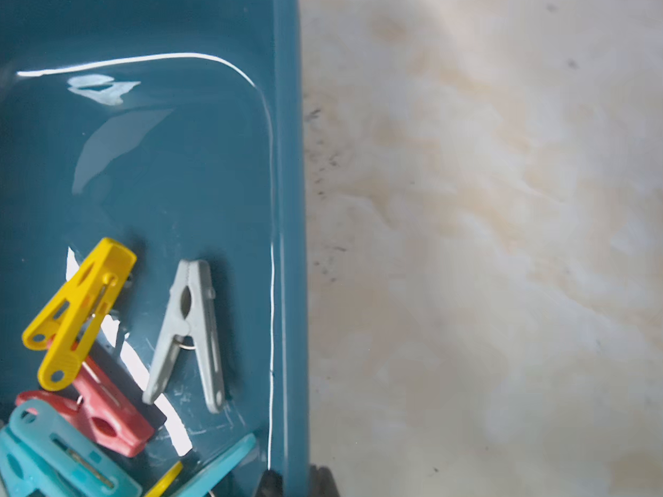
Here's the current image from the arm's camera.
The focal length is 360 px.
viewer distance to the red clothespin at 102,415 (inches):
5.5
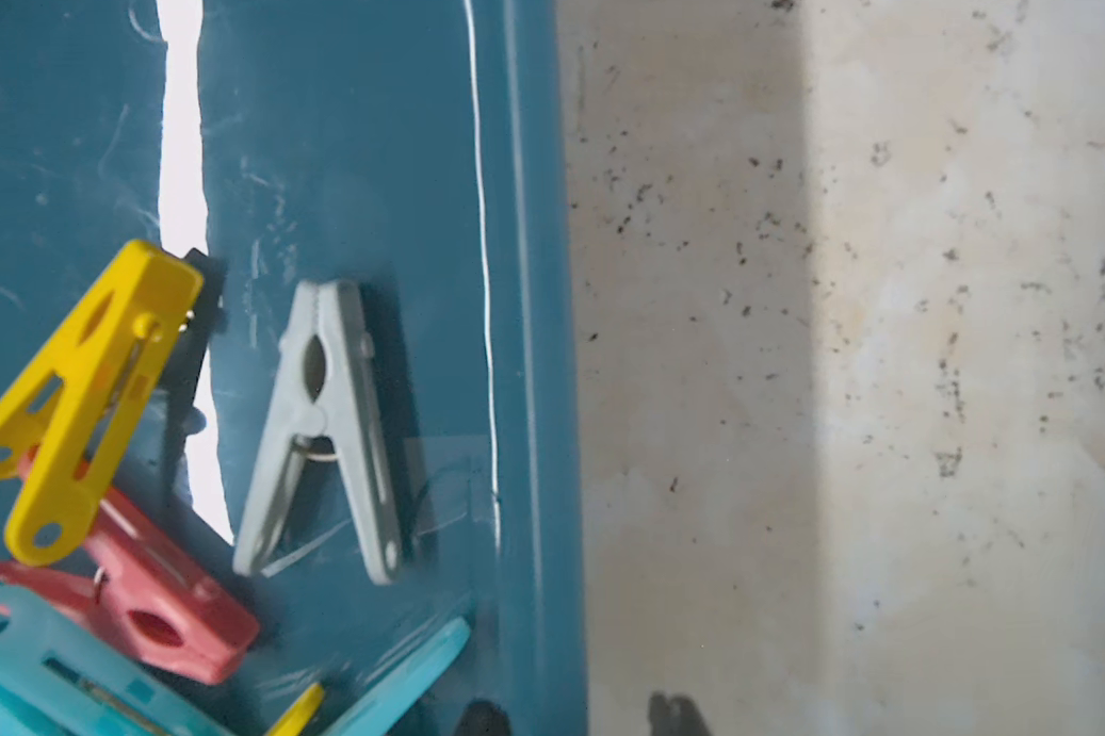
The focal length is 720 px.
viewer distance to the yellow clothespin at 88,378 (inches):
5.1
